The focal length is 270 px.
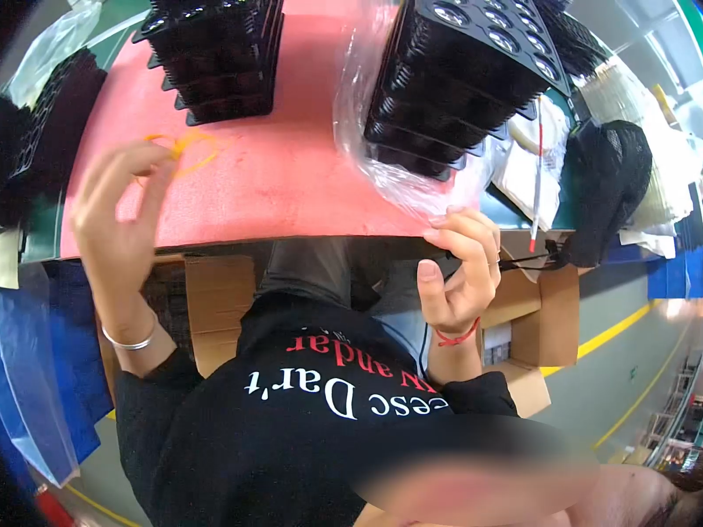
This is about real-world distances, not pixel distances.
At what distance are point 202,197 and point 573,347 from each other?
1.167m

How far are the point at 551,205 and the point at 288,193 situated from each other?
0.317m

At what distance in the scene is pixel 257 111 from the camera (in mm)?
232

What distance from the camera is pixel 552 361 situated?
30.74 inches

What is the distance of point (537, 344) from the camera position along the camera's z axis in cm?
82.8

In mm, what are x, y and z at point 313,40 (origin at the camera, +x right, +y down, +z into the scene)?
(-50, -263, 237)

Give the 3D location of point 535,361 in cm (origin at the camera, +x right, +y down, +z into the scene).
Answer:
(72.3, 39.8, 83.8)

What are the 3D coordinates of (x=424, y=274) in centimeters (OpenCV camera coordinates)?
(5.4, 0.8, 19.5)

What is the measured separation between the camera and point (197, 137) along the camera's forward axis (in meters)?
0.225

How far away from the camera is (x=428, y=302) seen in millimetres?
202

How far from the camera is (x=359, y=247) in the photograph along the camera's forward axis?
534mm

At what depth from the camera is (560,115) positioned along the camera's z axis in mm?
306

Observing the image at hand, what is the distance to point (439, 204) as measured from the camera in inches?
9.24

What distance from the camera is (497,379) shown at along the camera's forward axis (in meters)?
0.343

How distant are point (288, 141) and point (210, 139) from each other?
0.278ft

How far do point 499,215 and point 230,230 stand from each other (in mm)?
298
